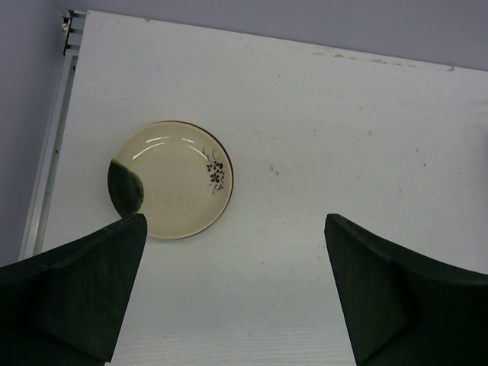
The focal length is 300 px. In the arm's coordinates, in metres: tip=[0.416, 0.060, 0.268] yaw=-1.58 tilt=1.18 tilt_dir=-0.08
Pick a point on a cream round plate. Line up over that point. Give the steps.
Cream round plate: pixel (172, 179)
Where the gripper would land: (207, 255)
Gap right in the picture ≈ -0.050 m
Gap up in the picture ≈ 0.095 m
Picture right, in the arm's axes = (cos(yaw), sin(yaw)) = (cos(-1.58), sin(-1.58)) = (-0.009, -1.000)
Picture up, in the arm's axes = (-sin(yaw), cos(yaw)) = (1.000, -0.009)
Move = gap right × picture right + gap up × picture up = -0.050 × (-0.009, -1.000) + 0.095 × (1.000, -0.009) = (0.095, 0.049) m
Target = tip + move = (0.416, 0.060) + (0.095, 0.049) = (0.511, 0.109) m
Distance to move = √(0.095² + 0.049²) = 0.107 m
Lined up before the move (within 0.02 m)? 0.107 ≥ 0.02, so no
